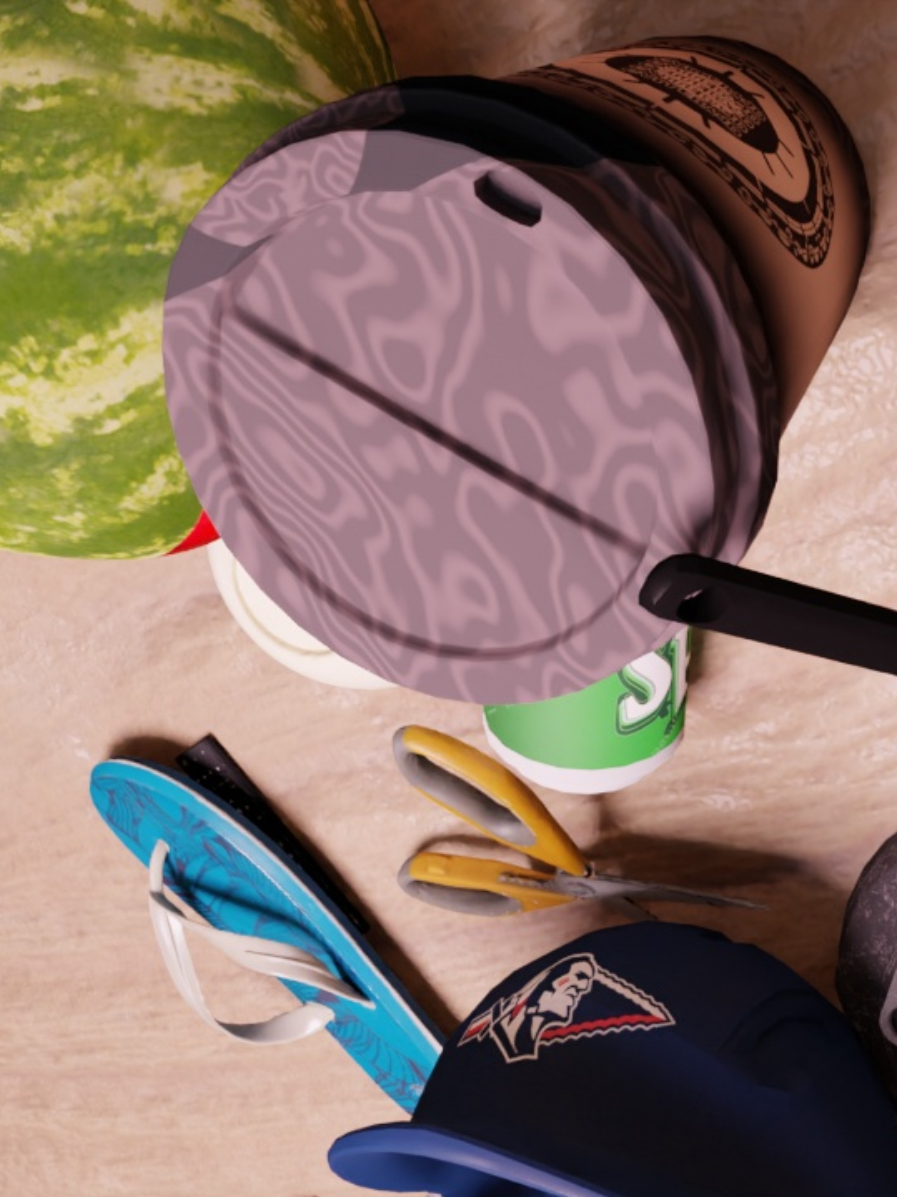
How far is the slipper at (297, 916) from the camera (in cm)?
84.2
